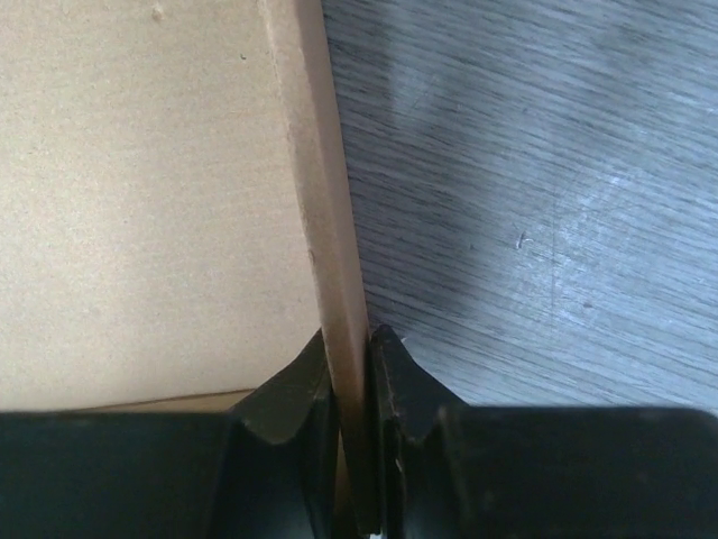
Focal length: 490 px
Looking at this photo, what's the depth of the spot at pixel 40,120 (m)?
0.138

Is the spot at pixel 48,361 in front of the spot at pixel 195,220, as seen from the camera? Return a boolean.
false

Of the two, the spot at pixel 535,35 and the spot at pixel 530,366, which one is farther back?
spot at pixel 530,366

